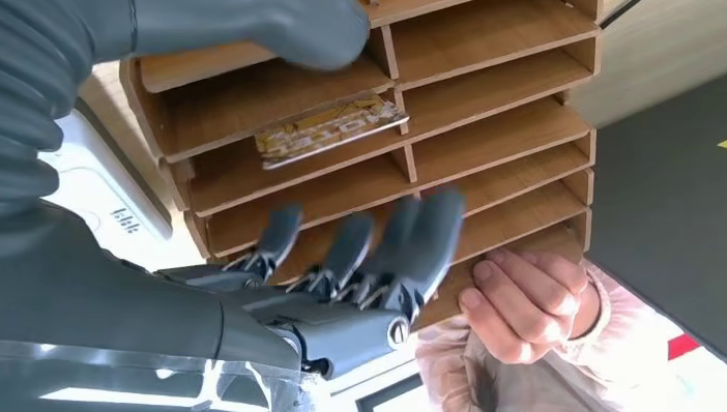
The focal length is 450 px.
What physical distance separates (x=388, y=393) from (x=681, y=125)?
315.6 cm

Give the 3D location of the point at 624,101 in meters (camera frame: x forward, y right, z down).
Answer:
(0.379, 0.223, -0.089)

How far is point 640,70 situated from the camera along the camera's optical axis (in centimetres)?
35.6

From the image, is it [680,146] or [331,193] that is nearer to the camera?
[331,193]

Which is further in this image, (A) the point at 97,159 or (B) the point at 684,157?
(B) the point at 684,157

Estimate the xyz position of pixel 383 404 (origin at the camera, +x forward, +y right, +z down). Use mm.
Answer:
(3199, 143, 1419)

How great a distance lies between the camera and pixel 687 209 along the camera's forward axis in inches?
10.63

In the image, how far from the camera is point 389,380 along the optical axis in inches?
125.59

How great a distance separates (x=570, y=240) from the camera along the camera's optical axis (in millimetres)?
266

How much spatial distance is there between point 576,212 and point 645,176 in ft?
0.36

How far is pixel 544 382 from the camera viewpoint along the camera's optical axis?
0.75 meters

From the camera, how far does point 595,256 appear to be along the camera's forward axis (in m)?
0.27

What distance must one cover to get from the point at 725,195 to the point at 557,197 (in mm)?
110

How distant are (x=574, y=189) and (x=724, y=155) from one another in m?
0.14

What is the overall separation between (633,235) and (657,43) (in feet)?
0.55

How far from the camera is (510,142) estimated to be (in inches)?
8.45

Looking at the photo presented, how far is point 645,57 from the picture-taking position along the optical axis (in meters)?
0.34

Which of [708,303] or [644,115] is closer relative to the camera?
[708,303]

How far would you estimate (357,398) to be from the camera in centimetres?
312.4

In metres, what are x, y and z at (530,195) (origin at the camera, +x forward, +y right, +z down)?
(0.251, 0.094, -0.006)

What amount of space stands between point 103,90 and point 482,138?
190 mm
